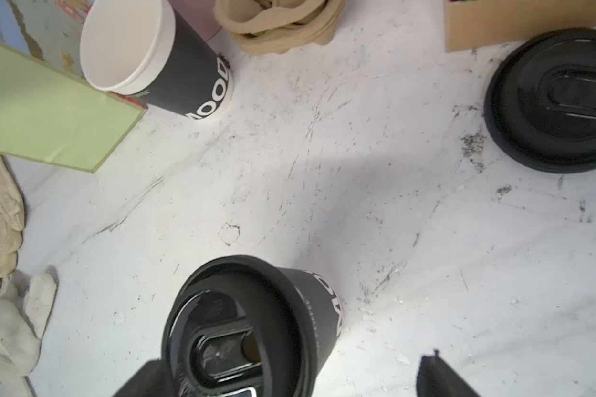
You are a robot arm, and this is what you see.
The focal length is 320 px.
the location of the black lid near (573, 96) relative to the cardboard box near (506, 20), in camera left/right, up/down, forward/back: 3.3 cm to the right, 4.9 cm down and 1.2 cm back
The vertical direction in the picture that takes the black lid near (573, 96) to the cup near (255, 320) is down.
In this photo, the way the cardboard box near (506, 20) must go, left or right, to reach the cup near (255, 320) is left.
